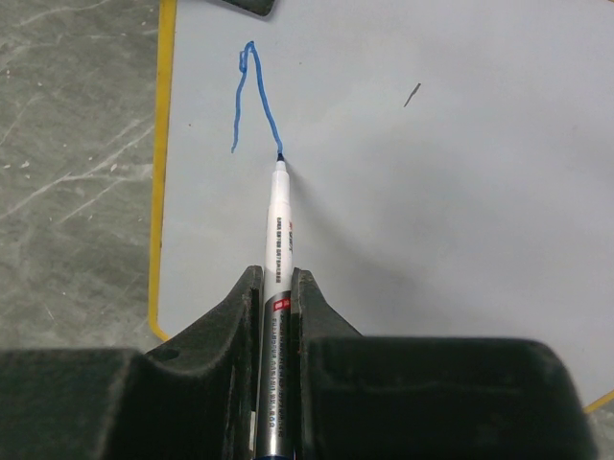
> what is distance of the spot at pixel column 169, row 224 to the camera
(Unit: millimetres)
around 233 millimetres
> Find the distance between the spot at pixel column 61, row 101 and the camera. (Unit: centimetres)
around 34 centimetres
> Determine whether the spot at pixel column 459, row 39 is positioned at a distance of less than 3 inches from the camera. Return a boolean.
false
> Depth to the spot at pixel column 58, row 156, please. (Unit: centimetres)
around 33 centimetres
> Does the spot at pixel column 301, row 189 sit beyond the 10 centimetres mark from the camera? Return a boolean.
true
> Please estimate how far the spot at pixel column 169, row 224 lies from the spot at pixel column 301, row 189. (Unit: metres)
around 0.08 metres
